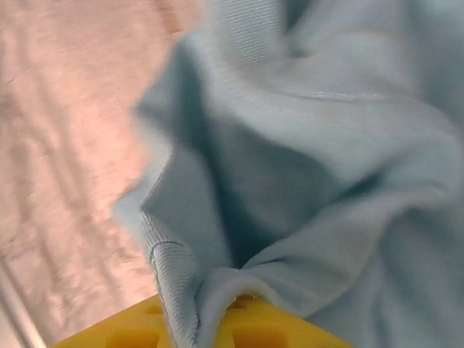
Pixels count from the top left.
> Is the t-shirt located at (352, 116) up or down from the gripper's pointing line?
It's up in the gripper's frame.
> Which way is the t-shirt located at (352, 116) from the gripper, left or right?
Right, no doubt.
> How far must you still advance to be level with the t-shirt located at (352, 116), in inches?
Approximately 1.5 inches.
